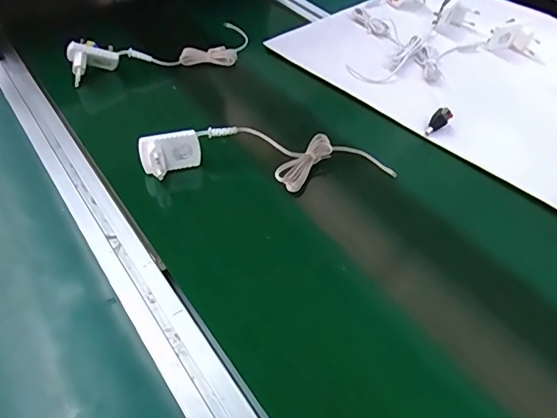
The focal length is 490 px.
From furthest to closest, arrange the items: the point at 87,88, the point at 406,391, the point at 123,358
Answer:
the point at 87,88, the point at 406,391, the point at 123,358

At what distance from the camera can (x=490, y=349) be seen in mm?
471

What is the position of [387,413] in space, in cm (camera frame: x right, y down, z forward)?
(10.2, 19.2, 45.8)

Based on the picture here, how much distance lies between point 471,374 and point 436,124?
0.278m

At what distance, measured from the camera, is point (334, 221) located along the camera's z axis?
50.7cm

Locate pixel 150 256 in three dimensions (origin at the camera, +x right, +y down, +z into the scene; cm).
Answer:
(-11.3, 4.2, 43.1)

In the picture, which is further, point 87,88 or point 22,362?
point 87,88

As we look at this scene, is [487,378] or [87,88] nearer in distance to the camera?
[487,378]

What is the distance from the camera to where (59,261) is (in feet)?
1.382

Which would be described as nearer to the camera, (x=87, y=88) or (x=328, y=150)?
(x=328, y=150)

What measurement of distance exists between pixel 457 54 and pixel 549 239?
0.335 meters

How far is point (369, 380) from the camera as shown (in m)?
0.458

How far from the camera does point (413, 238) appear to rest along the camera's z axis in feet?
1.621

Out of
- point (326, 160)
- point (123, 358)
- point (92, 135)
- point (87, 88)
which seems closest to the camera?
point (123, 358)

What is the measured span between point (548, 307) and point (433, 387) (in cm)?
13.6

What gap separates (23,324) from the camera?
0.391 meters

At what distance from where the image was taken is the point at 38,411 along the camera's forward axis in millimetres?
342

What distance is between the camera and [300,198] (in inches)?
19.99

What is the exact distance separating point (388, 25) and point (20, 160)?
538mm

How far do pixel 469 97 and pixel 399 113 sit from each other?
0.113m

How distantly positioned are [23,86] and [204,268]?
38.7cm

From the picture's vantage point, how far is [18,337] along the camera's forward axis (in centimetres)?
38.6

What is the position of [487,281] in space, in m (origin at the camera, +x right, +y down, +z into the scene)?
(0.205, 0.071, 0.478)
